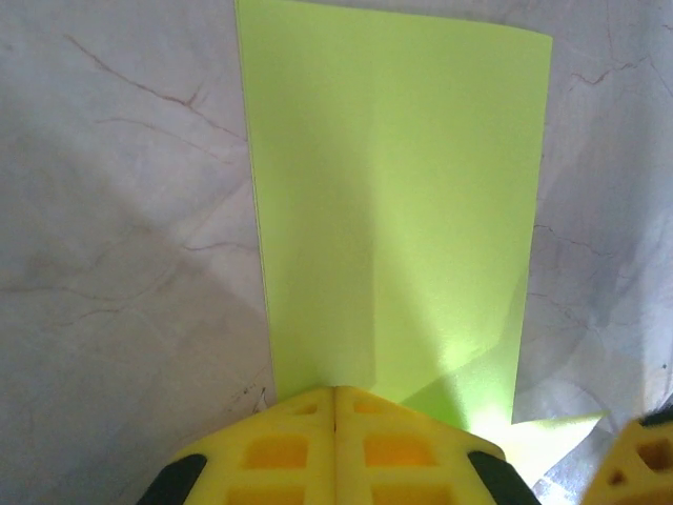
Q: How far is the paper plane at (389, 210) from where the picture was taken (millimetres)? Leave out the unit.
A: 93
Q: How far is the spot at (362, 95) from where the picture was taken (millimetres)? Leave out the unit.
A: 81
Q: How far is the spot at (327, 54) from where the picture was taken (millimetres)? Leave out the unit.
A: 74
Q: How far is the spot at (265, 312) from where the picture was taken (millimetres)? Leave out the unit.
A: 78
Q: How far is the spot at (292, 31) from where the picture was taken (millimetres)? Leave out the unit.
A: 70
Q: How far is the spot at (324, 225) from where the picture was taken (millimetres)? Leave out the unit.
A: 82
